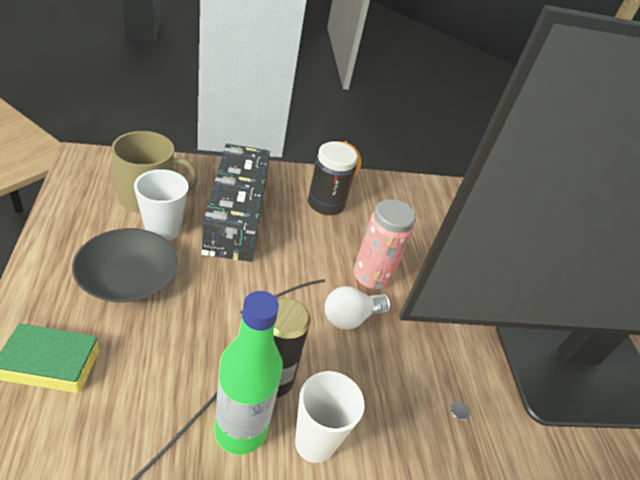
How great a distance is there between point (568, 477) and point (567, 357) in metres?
0.167

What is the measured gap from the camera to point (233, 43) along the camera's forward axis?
1.966 metres

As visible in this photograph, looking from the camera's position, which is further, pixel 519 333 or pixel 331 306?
pixel 519 333

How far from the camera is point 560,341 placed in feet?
2.500

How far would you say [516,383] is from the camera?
2.297 feet

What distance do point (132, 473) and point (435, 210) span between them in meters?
0.650

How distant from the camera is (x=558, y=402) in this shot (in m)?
0.685

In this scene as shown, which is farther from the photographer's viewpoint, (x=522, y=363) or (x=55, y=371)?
(x=522, y=363)

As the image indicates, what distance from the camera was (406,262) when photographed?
83.7 cm

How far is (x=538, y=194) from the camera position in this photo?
48.9 cm

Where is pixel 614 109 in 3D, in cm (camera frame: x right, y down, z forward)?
(24.4, -10.8, 42.7)

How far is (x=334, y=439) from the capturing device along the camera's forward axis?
1.717 feet

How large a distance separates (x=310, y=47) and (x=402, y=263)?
107.33 inches

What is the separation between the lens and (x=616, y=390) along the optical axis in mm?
716

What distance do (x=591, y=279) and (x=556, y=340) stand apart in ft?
0.686

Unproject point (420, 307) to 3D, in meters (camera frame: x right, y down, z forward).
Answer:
(0.117, 0.079, 0.603)

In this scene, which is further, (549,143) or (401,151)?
(401,151)
